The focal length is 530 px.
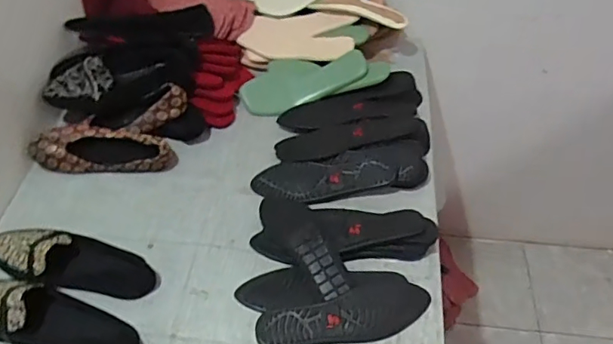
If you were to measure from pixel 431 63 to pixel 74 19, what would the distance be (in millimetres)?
813

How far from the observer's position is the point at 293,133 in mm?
960

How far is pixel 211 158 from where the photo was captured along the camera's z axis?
0.931 m

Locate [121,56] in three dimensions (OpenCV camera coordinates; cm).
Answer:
(-33.5, -21.1, 97.9)

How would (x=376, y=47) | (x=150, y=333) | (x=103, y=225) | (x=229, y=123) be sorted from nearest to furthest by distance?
(x=150, y=333)
(x=103, y=225)
(x=229, y=123)
(x=376, y=47)

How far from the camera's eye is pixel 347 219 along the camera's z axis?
0.827m

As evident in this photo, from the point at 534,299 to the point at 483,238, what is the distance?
246 millimetres

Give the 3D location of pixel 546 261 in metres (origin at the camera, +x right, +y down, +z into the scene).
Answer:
(0.785, 0.293, 1.725)

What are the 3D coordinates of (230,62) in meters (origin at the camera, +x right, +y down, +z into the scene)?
(-0.149, -0.215, 1.058)

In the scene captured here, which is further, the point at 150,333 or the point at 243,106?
the point at 243,106

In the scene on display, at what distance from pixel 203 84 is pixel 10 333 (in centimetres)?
53.1

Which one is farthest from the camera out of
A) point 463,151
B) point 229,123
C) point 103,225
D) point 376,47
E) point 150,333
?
point 463,151

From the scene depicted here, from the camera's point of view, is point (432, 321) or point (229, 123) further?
point (229, 123)

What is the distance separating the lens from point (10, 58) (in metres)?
0.906

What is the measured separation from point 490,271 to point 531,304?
154 mm

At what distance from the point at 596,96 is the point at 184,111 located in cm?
111.9

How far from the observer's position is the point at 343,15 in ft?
3.559

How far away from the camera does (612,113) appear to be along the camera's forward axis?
1.480 m

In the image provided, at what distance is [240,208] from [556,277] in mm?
1253

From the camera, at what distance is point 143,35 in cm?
95.7

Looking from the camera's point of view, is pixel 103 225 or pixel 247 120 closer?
pixel 103 225

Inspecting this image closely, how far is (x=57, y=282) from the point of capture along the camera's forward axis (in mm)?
758

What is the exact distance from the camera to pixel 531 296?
5.384 ft
